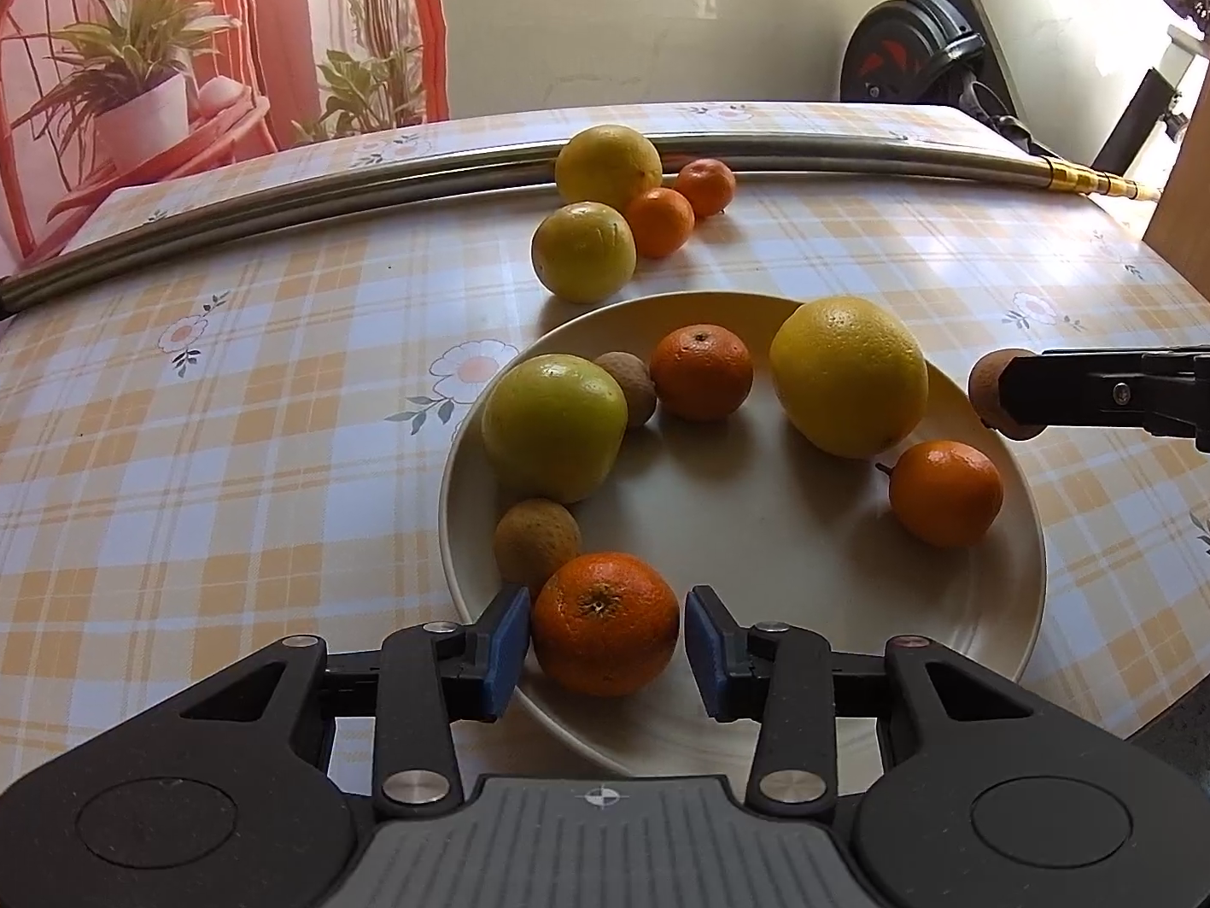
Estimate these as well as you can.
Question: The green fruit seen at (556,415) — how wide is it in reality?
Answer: Roughly 0.042 m.

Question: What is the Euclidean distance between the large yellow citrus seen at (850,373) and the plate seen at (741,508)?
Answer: Just about 0.059 m.

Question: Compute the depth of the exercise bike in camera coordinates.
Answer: 0.975 m from the camera.

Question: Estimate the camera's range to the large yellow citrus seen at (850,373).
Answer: Looks like 0.199 m.

